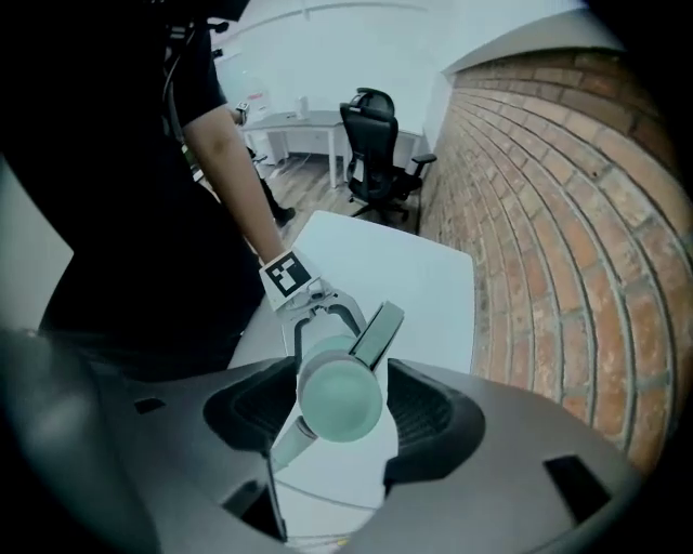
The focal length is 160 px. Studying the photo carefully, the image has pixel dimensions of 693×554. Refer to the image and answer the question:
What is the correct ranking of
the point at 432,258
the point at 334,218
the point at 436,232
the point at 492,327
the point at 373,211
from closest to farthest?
the point at 492,327 → the point at 432,258 → the point at 334,218 → the point at 436,232 → the point at 373,211

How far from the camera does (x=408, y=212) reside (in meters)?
1.591

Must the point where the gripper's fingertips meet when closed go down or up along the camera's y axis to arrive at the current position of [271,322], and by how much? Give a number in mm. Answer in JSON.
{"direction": "down", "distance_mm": 53}

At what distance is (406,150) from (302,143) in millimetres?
1607

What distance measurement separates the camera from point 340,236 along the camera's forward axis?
20.75 inches

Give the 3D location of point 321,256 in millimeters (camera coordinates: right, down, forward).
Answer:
(-66, -74, 491)

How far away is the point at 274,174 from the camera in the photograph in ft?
6.759

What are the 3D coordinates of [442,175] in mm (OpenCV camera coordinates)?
(774, -820, 1027)

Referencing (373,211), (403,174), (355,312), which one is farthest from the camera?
(373,211)

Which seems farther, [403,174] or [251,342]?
[403,174]

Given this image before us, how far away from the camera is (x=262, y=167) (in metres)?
2.194

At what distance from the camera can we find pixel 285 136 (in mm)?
2044

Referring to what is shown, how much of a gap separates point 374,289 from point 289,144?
3.006 m

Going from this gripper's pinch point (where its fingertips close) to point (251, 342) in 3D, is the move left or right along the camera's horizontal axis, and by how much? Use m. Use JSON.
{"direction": "left", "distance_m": 0.221}

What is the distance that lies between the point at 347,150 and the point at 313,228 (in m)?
1.652

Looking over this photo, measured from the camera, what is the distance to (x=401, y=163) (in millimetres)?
1795

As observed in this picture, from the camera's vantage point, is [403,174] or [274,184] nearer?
[403,174]

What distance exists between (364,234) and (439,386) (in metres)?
0.522

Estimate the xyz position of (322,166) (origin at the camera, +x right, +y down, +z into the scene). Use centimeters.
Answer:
(-30.5, -171.0, 212.3)

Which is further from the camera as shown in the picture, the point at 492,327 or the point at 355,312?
the point at 492,327

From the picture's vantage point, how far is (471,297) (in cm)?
42.8

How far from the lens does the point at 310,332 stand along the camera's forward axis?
1.288 ft

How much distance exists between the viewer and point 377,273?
1.527ft

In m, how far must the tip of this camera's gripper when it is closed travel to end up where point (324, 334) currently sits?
0.295

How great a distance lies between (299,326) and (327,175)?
2.295 meters

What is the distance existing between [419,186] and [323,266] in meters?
1.366

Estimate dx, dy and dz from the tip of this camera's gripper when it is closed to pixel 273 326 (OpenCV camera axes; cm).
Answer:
(-16.7, 6.0, 27.9)
